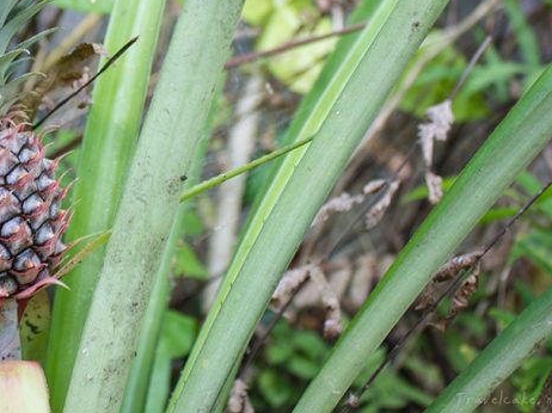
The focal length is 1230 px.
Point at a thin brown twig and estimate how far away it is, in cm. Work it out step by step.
Location: (288, 47)
Opposite edges: (224, 65), (365, 24)
Span in the image = √((365 − 224)² + (65 − 24)²) = 147 px
Actual span ≈ 11.0 cm
Distance = focal length × actual span / span in the image = 1230 × 11.0 / 147 = 92.0 cm
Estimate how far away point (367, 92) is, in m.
0.60
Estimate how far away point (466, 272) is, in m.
0.69
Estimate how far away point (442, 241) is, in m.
0.61
